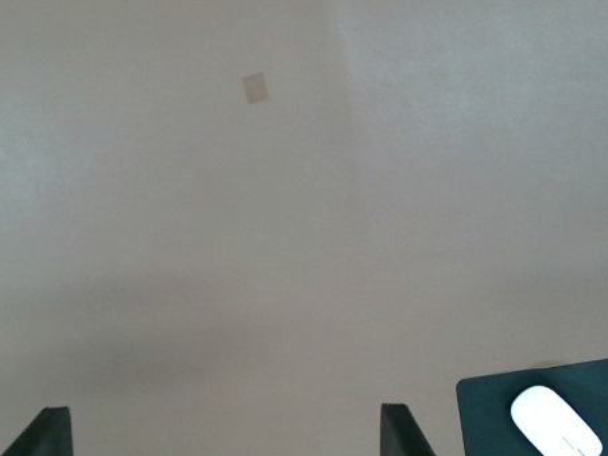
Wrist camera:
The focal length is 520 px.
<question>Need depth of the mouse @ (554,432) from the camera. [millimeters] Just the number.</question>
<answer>591</answer>
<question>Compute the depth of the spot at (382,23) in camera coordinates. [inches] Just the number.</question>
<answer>21.9</answer>
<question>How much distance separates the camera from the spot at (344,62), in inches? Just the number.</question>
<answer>22.1</answer>
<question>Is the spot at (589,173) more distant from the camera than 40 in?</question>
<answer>nope</answer>
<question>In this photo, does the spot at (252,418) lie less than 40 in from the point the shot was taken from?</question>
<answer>yep</answer>
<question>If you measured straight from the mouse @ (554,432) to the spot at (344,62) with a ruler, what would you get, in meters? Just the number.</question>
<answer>0.460</answer>
